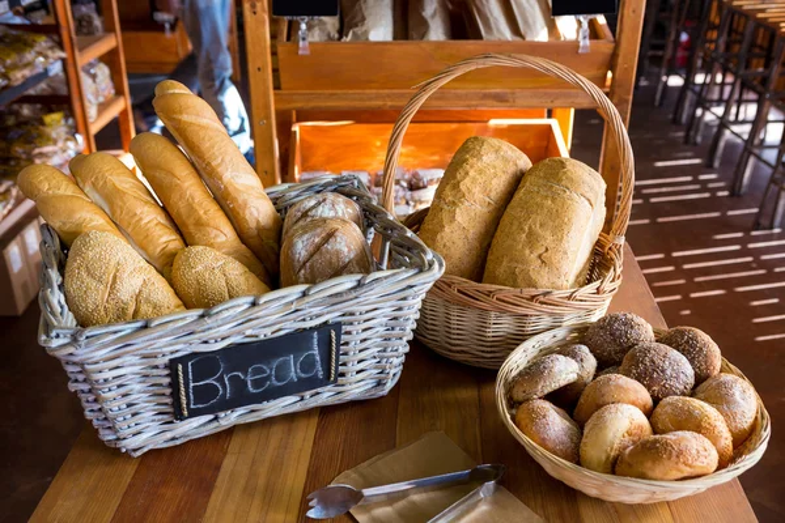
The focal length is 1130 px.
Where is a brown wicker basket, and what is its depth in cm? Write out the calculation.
Location: (501, 306)
Edge pixels: (496, 366), (540, 58)
Apparent span = sqrt((540 - 496)**2 + (366 - 58)**2) = 311 px
True span ~ 38.9 cm
Distance = focal length * true span / apparent span = 1130 * 38.9 / 311 = 141.3 cm
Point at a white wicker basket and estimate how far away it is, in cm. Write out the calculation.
Location: (149, 345)
Edge pixels: (71, 381), (440, 275)
Apparent span = sqrt((440 - 71)**2 + (381 - 275)**2) = 384 px
True span ~ 42.4 cm
Distance = focal length * true span / apparent span = 1130 * 42.4 / 384 = 124.8 cm
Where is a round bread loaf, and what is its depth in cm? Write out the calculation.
Location: (669, 456)
Edge pixels: (616, 462), (716, 453)
Apparent span = sqrt((716 - 616)**2 + (462 - 453)**2) = 100 px
True span ~ 10.3 cm
Distance = focal length * true span / apparent span = 1130 * 10.3 / 100 = 116.4 cm
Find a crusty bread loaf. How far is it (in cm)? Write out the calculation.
Location: (221, 169)
Edge pixels: (164, 80), (276, 273)
Apparent span = sqrt((276 - 164)**2 + (273 - 80)**2) = 223 px
True span ~ 28.4 cm
Distance = focal length * true span / apparent span = 1130 * 28.4 / 223 = 143.9 cm
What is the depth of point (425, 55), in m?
1.94
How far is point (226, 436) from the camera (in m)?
1.34
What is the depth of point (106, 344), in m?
1.16
